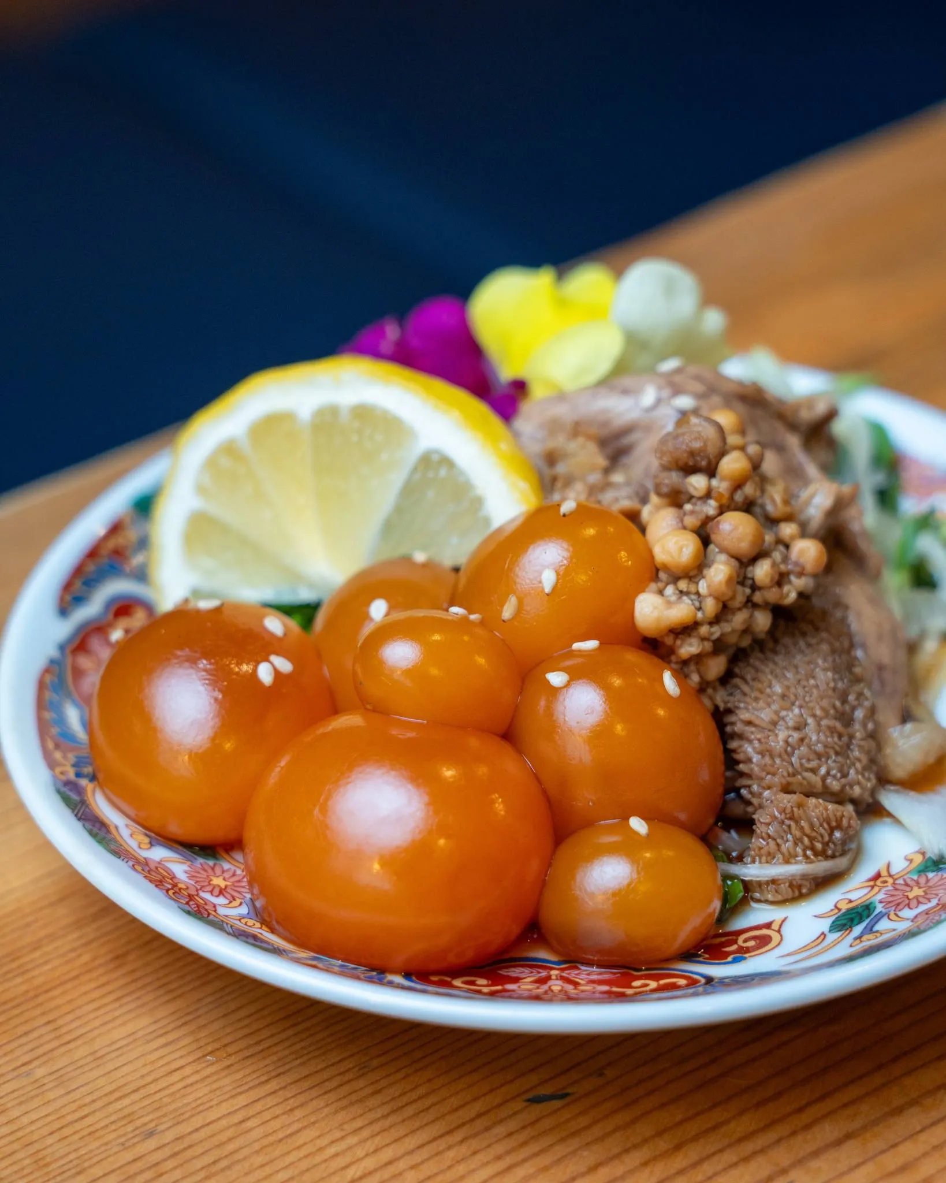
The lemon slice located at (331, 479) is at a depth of 26.8 cm.
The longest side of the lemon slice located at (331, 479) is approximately 5.2 cm.
